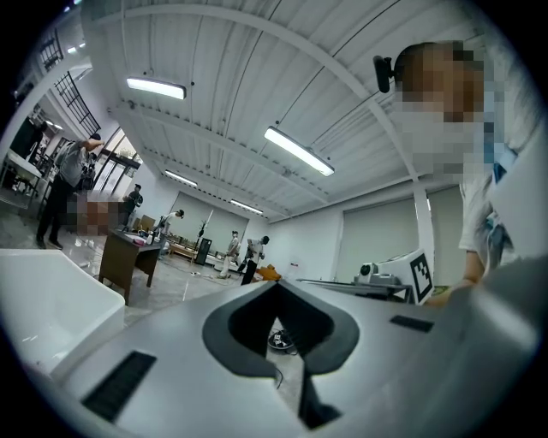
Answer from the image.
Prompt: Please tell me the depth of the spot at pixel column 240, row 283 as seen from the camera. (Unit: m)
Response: 3.74m

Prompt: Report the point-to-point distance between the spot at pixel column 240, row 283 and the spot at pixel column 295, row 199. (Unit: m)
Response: 3.14m

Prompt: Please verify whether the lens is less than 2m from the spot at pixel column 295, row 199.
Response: no

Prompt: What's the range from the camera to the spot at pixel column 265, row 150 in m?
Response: 2.23m

